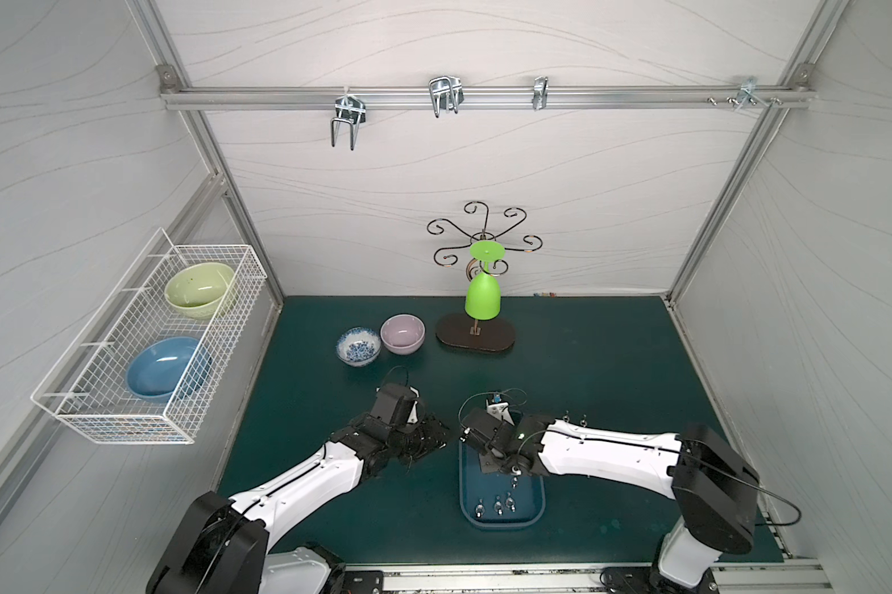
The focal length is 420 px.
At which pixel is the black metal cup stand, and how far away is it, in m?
(481, 327), 1.137 m
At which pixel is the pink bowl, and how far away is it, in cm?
(403, 334), 110.3 cm
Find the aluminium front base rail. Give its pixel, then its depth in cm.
(582, 589), 77.2 cm
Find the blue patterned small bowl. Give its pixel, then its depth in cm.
(356, 347), 110.3 cm
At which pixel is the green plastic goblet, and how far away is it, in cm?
(483, 290), 92.7 cm
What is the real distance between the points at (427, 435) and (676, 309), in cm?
92.0
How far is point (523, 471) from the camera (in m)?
0.604
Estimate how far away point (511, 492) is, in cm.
86.0
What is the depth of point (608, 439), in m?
0.539
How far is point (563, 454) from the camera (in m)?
0.561
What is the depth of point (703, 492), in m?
0.445
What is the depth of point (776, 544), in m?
0.808
